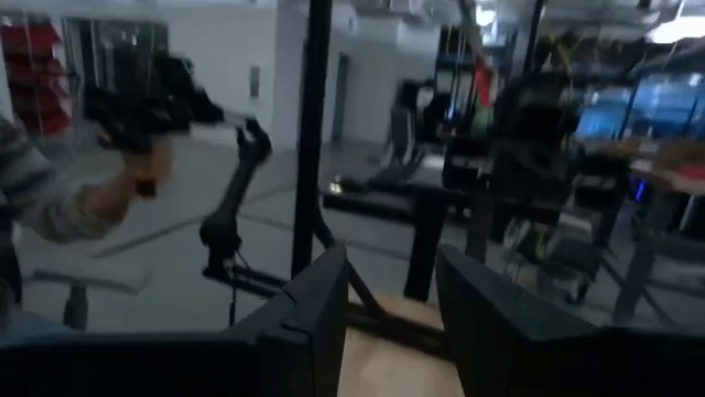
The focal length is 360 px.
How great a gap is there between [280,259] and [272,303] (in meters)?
2.454

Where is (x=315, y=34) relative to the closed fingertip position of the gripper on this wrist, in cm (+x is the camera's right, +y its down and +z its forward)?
(-8.7, -34.1, 58.7)

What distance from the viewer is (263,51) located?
4773mm

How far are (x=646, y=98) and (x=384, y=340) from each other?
14.447 ft

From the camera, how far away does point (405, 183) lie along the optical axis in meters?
1.173

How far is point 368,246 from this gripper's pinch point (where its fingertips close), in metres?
2.779

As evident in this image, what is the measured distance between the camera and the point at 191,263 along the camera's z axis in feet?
7.382

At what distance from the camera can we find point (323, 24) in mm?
693

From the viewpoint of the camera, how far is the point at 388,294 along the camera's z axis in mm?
936

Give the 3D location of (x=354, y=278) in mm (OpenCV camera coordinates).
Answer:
(-1, 168, 765)

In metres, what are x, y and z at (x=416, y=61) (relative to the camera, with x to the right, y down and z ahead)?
(0.780, -1.729, 4.450)

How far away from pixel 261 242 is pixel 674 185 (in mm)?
2524

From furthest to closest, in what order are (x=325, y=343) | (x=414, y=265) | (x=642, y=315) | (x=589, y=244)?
(x=589, y=244) > (x=642, y=315) > (x=414, y=265) > (x=325, y=343)

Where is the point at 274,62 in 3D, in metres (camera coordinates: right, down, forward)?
(-1.085, -1.872, 4.853)

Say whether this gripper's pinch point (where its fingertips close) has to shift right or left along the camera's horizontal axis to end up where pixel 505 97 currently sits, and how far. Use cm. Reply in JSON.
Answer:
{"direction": "right", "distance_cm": 17.1}

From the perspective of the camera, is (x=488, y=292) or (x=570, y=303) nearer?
(x=488, y=292)

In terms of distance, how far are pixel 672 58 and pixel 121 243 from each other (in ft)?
17.581

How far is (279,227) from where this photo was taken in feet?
9.738

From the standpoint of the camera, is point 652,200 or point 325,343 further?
point 652,200

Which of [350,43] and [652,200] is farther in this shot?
[350,43]

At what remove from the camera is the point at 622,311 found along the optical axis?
7.167 ft

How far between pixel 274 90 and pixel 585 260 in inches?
166.92

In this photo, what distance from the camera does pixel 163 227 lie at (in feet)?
8.589

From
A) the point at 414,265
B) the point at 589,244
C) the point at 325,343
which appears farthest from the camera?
the point at 589,244

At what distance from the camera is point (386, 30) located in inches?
173.35

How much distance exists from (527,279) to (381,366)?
2051 millimetres

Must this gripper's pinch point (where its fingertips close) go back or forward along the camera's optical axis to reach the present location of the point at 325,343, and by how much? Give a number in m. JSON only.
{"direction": "back", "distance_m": 0.040}
